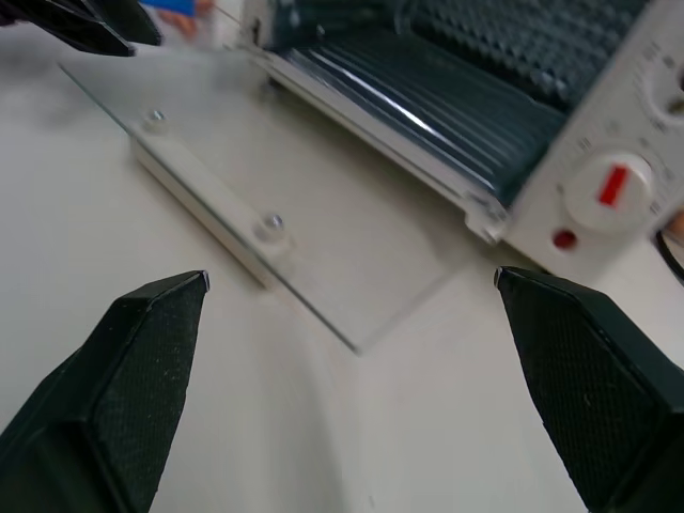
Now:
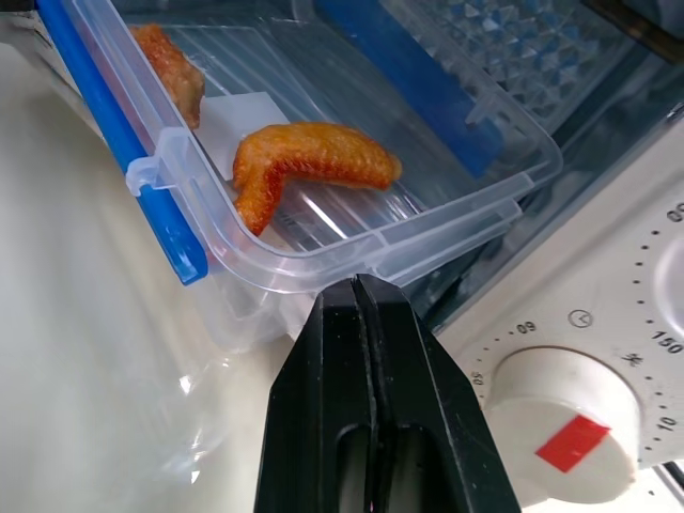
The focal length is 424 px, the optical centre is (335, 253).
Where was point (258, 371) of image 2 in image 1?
[413, 243]
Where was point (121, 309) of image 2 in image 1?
[324, 208]
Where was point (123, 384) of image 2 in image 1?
[337, 241]
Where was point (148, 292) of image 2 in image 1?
[336, 201]
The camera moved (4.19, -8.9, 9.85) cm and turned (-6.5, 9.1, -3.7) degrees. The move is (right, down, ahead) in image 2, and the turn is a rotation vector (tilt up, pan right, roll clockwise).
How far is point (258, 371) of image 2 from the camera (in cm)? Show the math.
In image 1: (413, 243)
Lens distortion: small
Without the rotation = (413, 243) rotated by (6.5, -9.1, 3.7) degrees = (347, 198)
Parallax in y = 198 − 371 = -173 px
Pixels from centre = 198 − 253 = -55 px
Depth = (focal length × move down − pixels from centre × move ahead) ÷ parallax = (424 × (-8.9) − (-55) × 9.85) ÷ (-173) = (-3773.6 − (-541.75)) ÷ (-173) = -3231.85 ÷ (-173) = 18.7 cm
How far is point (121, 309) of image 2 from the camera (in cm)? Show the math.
In image 1: (324, 208)
Lens distortion: small
Without the rotation = (324, 208) rotated by (6.5, -9.1, 3.7) degrees = (260, 154)
Parallax in y = 154 − 309 = -155 px
Pixels from centre = 154 − 253 = -99 px
Depth = (focal length × move down − pixels from centre × move ahead) ÷ parallax = (424 × (-8.9) − (-99) × 9.85) ÷ (-155) = (-3773.6 − (-975.15)) ÷ (-155) = -2798.45 ÷ (-155) = 18.1 cm
